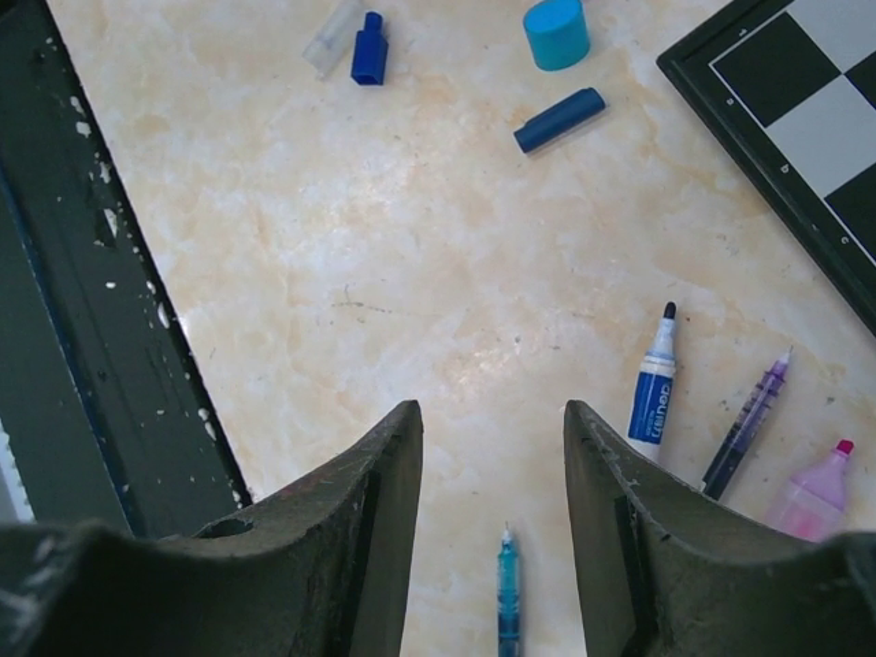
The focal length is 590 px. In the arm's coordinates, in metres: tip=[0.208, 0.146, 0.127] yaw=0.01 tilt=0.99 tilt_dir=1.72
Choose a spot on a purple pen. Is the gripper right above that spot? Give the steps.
Purple pen: at (737, 444)
Going straight down, the gripper lands at: (552, 407)
Gap right in the picture ~ 0.076 m
Gap up in the picture ~ -0.015 m
Picture right, in the arm's axes = (cos(yaw), sin(yaw)) = (cos(0.01), sin(0.01)) = (1.000, 0.010)
Picture up, in the arm's axes = (-sin(yaw), cos(yaw)) = (-0.010, 1.000)
Move = gap right * picture right + gap up * picture up = 0.076 * (1.000, 0.010) + (-0.015) * (-0.010, 1.000) = (0.076, -0.014) m
Target = tip + move = (0.208, 0.146) + (0.076, -0.014) = (0.284, 0.132) m
Distance to move = sqrt(0.076**2 + (-0.014)**2) = 0.077 m
Lined up (within 0.02 m)? 0.077 >= 0.02, so no
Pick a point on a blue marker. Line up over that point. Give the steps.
Blue marker: at (656, 370)
Going straight down, the gripper lands at: (552, 407)
Gap right in the picture ~ 0.044 m
Gap up in the picture ~ 0.016 m
Picture right, in the arm's axes = (cos(yaw), sin(yaw)) = (cos(0.01), sin(0.01)) = (1.000, 0.010)
Picture up, in the arm's axes = (-sin(yaw), cos(yaw)) = (-0.010, 1.000)
Move = gap right * picture right + gap up * picture up = 0.044 * (1.000, 0.010) + 0.016 * (-0.010, 1.000) = (0.044, 0.016) m
Target = tip + move = (0.208, 0.146) + (0.044, 0.016) = (0.252, 0.162) m
Distance to move = sqrt(0.044**2 + 0.016**2) = 0.047 m
Lined up already (within 0.02 m)? 0.047 >= 0.02, so no
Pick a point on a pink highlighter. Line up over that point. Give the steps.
Pink highlighter: at (805, 513)
Going straight down, the gripper lands at: (552, 407)
Gap right in the picture ~ 0.100 m
Gap up in the picture ~ -0.040 m
Picture right, in the arm's axes = (cos(yaw), sin(yaw)) = (cos(0.01), sin(0.01)) = (1.000, 0.010)
Picture up, in the arm's axes = (-sin(yaw), cos(yaw)) = (-0.010, 1.000)
Move = gap right * picture right + gap up * picture up = 0.100 * (1.000, 0.010) + (-0.040) * (-0.010, 1.000) = (0.100, -0.039) m
Target = tip + move = (0.208, 0.146) + (0.100, -0.039) = (0.308, 0.107) m
Distance to move = sqrt(0.100**2 + (-0.039)**2) = 0.107 m
Lined up already (within 0.02 m)? 0.107 >= 0.02, so no
